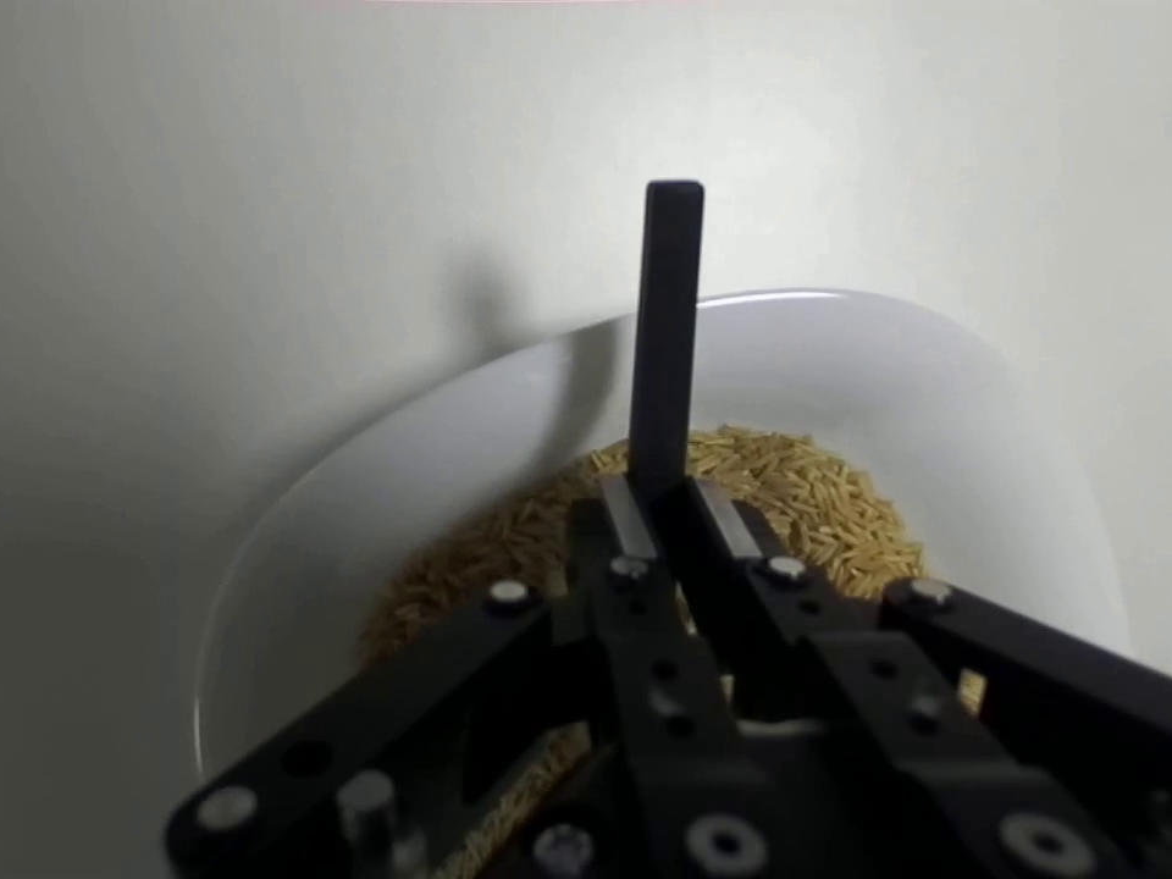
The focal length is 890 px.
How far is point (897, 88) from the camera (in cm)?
22.4
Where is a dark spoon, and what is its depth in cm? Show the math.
Position in the image: (665, 307)
Edge pixels: (654, 502), (675, 179)
Apparent span = √((675 − 654)² + (502 − 179)²) = 324 px
Real span ≈ 5.7 cm
Depth = focal length × real span / apparent span = 890 × 5.7 / 324 = 15.7 cm
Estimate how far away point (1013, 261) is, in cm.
23.6
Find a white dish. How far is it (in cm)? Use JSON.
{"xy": [904, 337], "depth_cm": 20.3}
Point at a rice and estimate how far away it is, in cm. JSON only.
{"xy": [816, 501], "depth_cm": 21.7}
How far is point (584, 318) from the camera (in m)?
0.22
